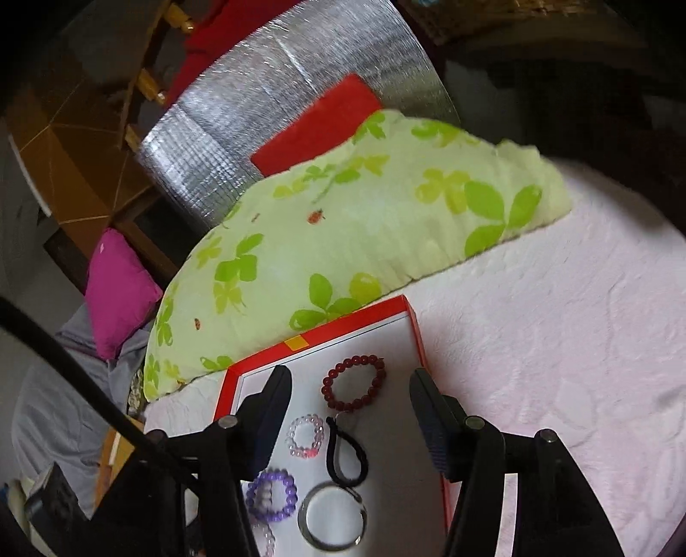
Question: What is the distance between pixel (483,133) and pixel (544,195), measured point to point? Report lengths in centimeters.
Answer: 60.6

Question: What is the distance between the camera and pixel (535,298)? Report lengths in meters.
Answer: 0.198

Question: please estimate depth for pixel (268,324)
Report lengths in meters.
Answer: 0.326

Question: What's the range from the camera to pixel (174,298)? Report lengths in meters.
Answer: 0.421

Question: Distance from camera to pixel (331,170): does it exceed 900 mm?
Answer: no

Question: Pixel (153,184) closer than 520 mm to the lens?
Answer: no

